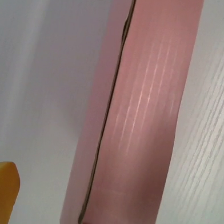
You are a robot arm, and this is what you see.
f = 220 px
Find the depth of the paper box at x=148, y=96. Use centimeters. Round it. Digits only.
10
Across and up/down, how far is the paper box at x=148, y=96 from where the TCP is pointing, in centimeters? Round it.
right 1; up 3
